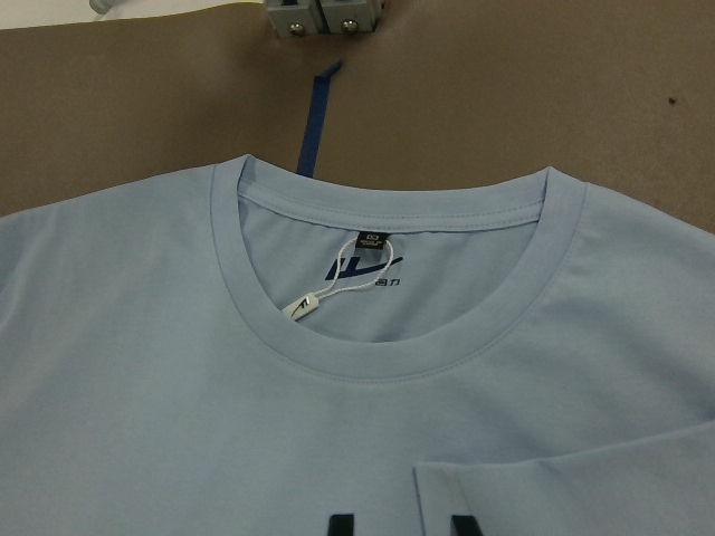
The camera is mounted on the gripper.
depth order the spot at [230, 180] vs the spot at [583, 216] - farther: spot at [230, 180]
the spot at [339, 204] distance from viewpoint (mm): 275
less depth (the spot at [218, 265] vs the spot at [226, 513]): spot at [226, 513]
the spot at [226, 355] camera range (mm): 258
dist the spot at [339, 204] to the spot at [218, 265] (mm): 72
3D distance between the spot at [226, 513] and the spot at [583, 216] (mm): 213
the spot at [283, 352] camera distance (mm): 252
